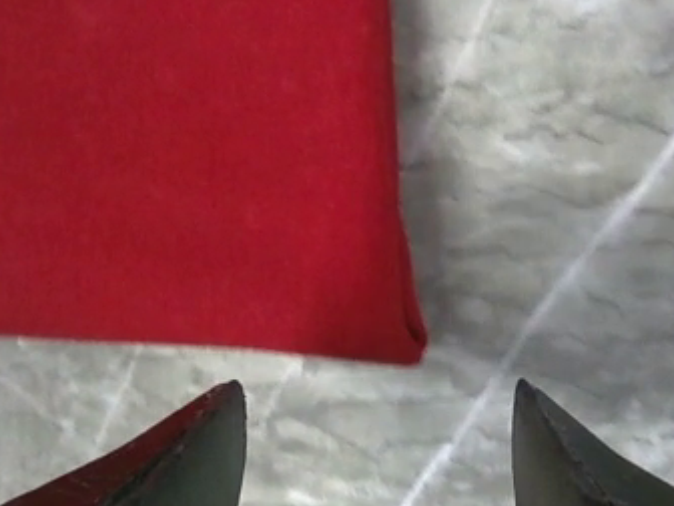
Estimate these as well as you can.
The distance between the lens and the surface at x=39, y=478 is 23 centimetres.
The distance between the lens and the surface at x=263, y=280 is 17 centimetres.
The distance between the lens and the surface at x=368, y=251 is 16 centimetres.
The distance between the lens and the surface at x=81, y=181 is 17 centimetres.
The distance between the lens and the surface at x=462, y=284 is 16 centimetres.
